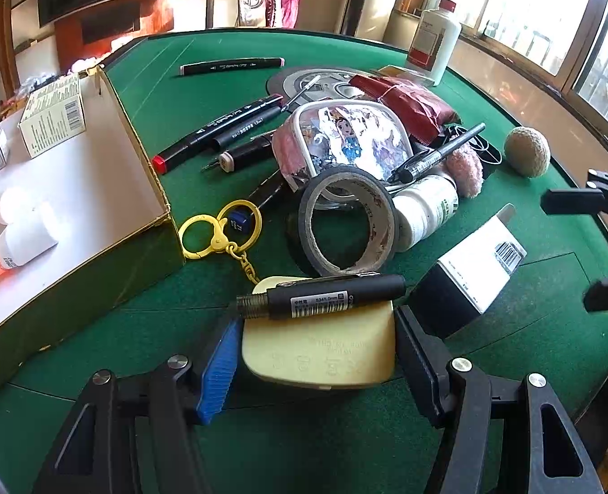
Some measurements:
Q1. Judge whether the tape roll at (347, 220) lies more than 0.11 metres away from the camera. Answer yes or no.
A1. yes

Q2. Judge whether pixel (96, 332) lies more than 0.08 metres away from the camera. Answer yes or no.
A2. yes

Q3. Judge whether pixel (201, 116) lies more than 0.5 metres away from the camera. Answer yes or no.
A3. no

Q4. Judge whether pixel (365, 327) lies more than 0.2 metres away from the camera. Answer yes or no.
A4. no

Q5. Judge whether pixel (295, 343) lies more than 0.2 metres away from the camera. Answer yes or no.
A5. no

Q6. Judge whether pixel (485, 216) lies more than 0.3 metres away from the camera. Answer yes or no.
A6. no

